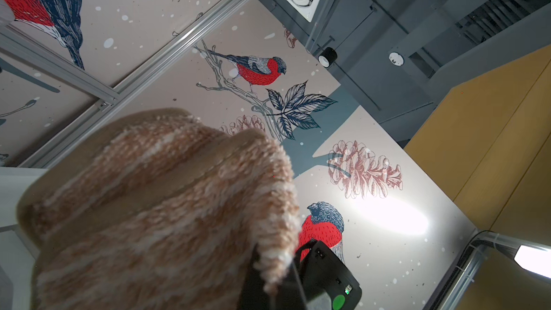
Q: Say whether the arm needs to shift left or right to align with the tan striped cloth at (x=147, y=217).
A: left
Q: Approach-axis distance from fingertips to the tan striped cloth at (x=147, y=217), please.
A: 0.8 cm
